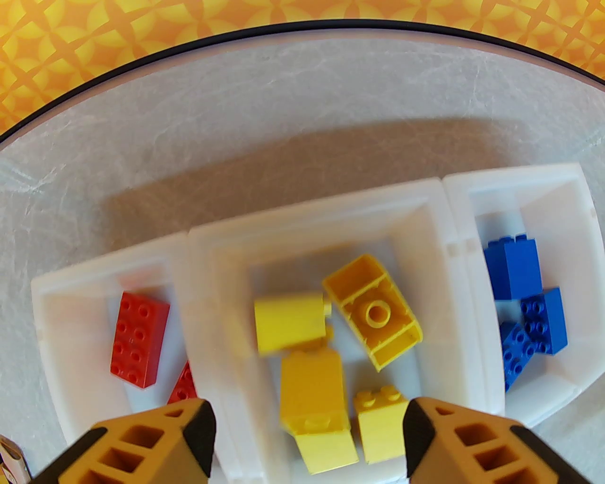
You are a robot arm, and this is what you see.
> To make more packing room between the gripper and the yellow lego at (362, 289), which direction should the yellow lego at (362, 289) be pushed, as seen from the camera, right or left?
right
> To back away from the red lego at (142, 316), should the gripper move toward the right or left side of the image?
right
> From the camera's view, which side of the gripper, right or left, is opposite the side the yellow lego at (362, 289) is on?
left
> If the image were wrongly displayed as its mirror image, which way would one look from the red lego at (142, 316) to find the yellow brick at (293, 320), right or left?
left
